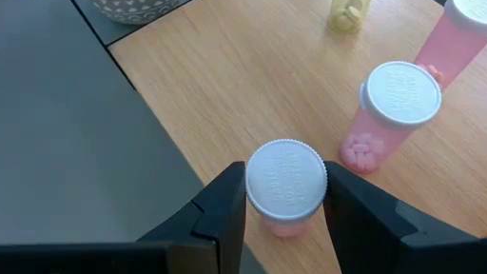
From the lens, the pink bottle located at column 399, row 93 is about 10.8 cm away.
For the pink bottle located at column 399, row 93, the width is 2.5 cm.
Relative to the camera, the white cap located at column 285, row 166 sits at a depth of 9.8 cm.
